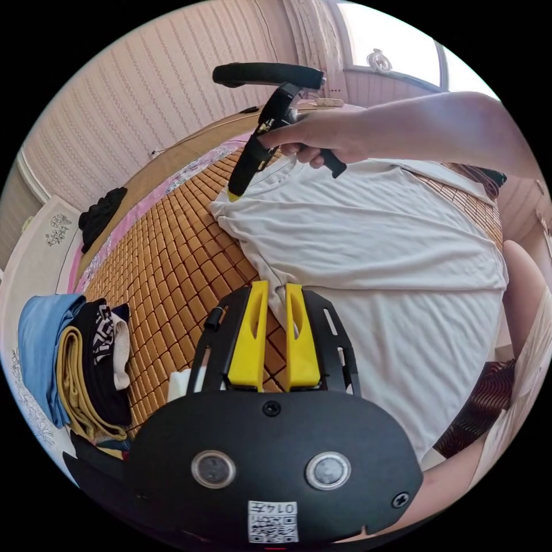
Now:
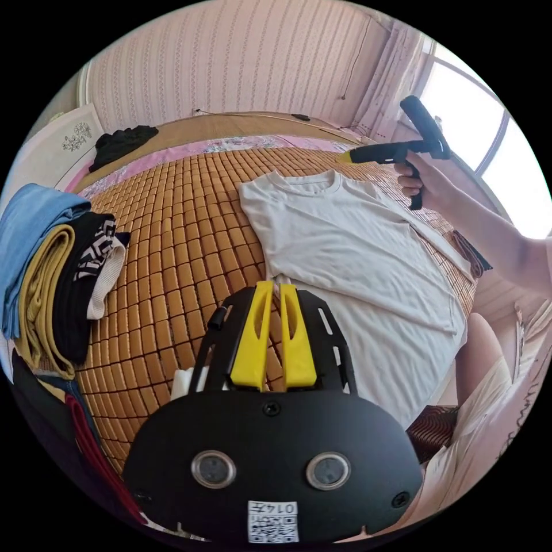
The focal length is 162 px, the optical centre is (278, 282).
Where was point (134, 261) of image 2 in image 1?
[138, 327]
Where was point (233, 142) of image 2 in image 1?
[190, 169]
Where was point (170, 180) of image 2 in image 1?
[145, 236]
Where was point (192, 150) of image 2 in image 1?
[157, 196]
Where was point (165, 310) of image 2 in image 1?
[173, 363]
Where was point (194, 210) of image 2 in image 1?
[169, 258]
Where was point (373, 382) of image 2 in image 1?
[404, 384]
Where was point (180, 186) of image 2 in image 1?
[154, 238]
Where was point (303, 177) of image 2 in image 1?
[263, 172]
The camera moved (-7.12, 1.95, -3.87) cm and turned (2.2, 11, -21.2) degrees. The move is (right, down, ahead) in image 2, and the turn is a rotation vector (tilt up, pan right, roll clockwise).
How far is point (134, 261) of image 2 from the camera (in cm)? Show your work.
Same point in image 1: (138, 327)
Lens distortion: too large to triangulate
Estimated depth ≈ 21.6 cm
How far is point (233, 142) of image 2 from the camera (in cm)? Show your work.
Same point in image 1: (190, 169)
Lens distortion: too large to triangulate
Estimated depth ≈ 49.4 cm
